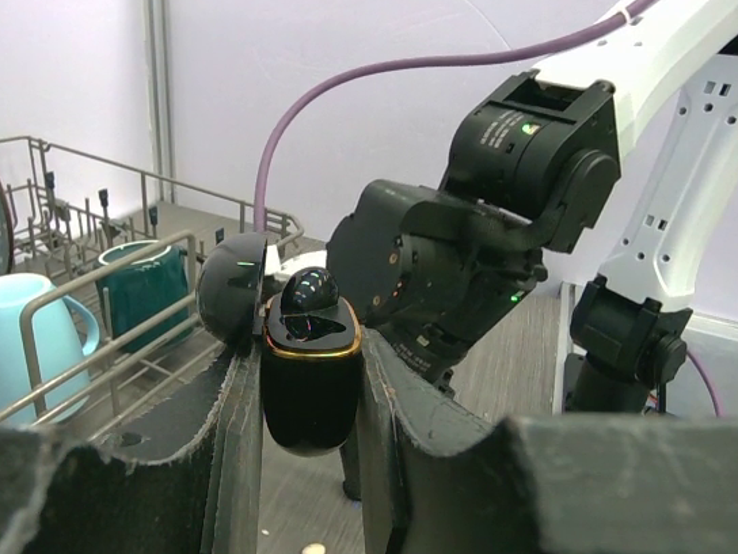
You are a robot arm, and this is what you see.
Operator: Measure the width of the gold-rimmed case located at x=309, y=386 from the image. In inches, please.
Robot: 0.8 in
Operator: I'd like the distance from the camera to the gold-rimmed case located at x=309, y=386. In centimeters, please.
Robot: 10.9 cm
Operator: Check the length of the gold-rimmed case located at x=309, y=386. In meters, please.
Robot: 0.042 m
